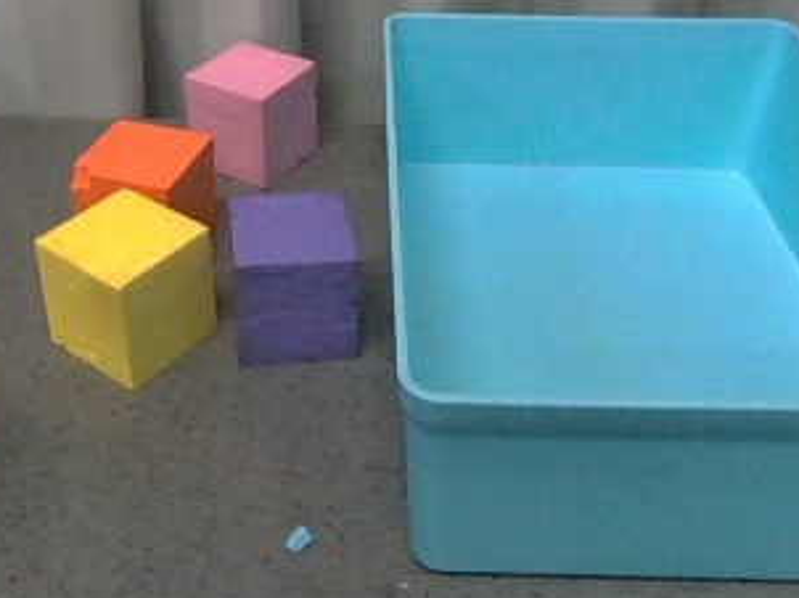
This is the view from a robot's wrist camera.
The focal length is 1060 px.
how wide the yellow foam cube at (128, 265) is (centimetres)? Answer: 8.1
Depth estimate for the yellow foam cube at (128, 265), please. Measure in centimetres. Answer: 47.5
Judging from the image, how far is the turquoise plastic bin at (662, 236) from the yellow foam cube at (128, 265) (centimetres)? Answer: 30.9
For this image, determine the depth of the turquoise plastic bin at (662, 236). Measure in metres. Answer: 0.599
